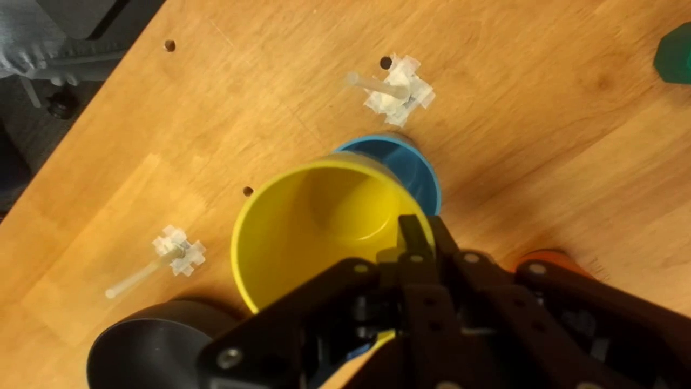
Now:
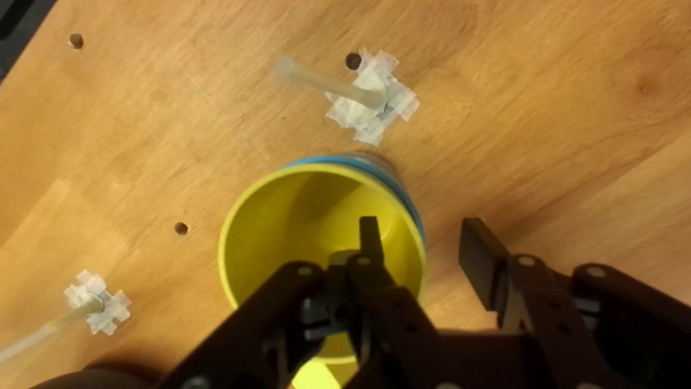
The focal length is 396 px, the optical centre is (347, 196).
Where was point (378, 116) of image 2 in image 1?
[403, 105]
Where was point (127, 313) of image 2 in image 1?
[203, 258]
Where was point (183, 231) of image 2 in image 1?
[250, 193]
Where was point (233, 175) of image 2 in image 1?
[290, 150]
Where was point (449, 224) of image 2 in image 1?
[457, 187]
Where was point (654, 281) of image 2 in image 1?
[609, 228]
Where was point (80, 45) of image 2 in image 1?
[172, 49]
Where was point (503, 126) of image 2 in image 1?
[498, 112]
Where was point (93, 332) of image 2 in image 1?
[174, 273]
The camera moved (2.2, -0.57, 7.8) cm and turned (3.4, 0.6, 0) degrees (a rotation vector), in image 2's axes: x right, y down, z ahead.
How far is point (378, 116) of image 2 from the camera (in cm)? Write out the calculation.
Same point in image 1: (403, 105)
Lens distortion: small
Without the rotation = (403, 105) rotated by (-3.4, -0.6, 0) degrees = (398, 130)
Parallax in x = 398 - 378 = 20 px
Pixels from centre = 398 - 347 = 51 px
Depth = (focal length * move right - pixels from centre * move ahead) / parallax = (396 * 2.2 - 51 * 7.8) / 20 = (871.2 - 397.8) / 20 = 473.4 / 20 = 23.7 cm
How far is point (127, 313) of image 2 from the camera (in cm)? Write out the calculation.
Same point in image 1: (203, 258)
Lens distortion: small
Without the rotation = (203, 258) rotated by (-3.4, -0.6, 0) degrees = (197, 283)
Parallax in x = 197 - 127 = 70 px
Pixels from centre = 197 - 347 = -150 px
Depth = (focal length * move right - pixels from centre * move ahead) / parallax = (396 * 2.2 - (-150) * 7.8) / 70 = (871.2 - (-1170)) / 70 = 2041.2 / 70 = 29.2 cm
